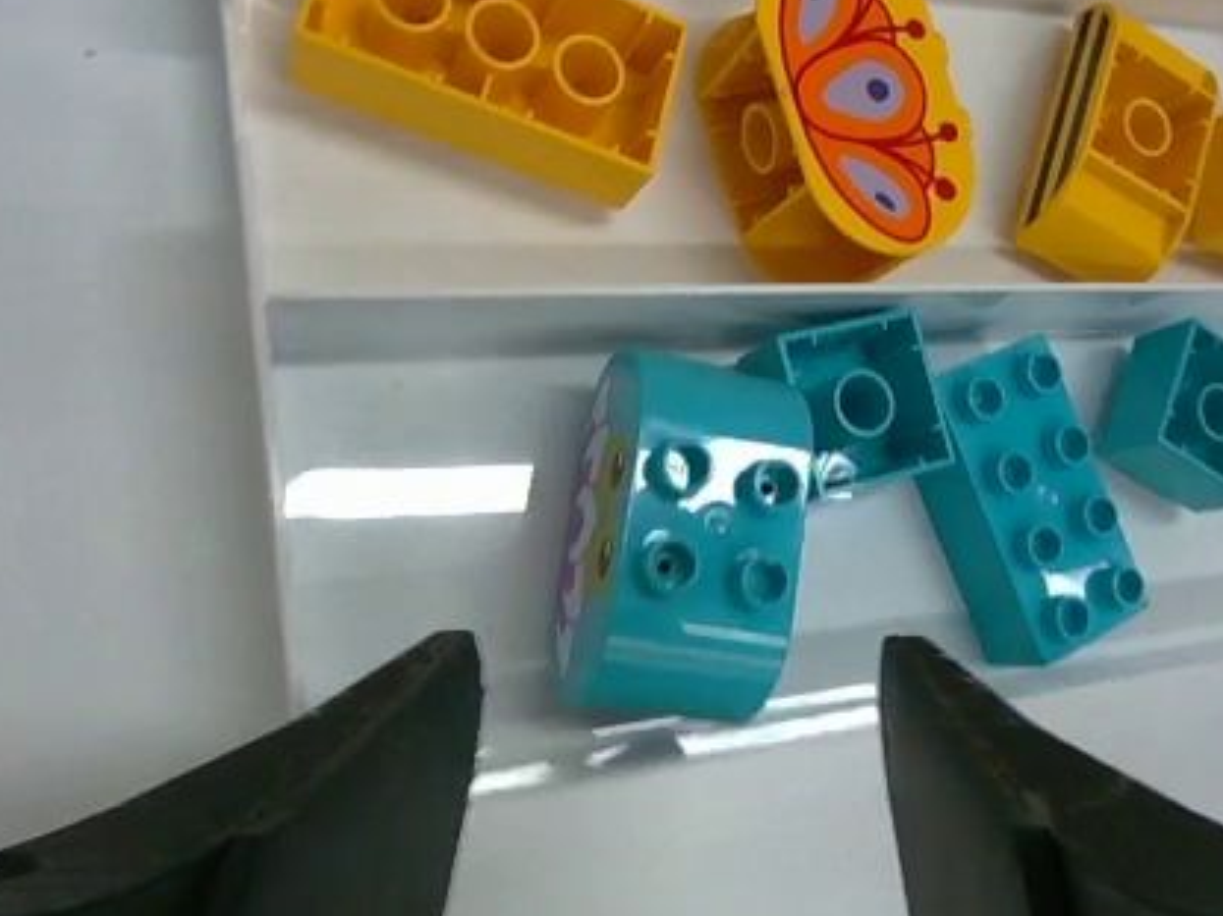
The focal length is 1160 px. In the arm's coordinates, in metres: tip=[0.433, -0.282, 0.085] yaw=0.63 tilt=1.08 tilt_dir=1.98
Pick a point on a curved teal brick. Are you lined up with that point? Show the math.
Curved teal brick: pixel (691, 534)
Where the gripper would land if it went straight down: (616, 670)
Gap right in the image ≈ 0.010 m
Gap up in the image ≈ 0.022 m
Image right, in the arm's axes = (cos(yaw), sin(yaw)) = (cos(0.63), sin(0.63)) = (0.808, 0.589)
Image up, in the arm's axes = (-sin(yaw), cos(yaw)) = (-0.589, 0.808)
Move = gap right · image right + gap up · image up = 0.010 · (0.808, 0.589) + 0.022 · (-0.589, 0.808) = (-0.005, 0.024) m
New position = tip + move = (0.433, -0.282) + (-0.005, 0.024) = (0.428, -0.258) m
Length of the move = √((-0.005)² + 0.024²) = 0.025 m
Lined up (within 0.02 m)? 0.025 ≥ 0.02, so no
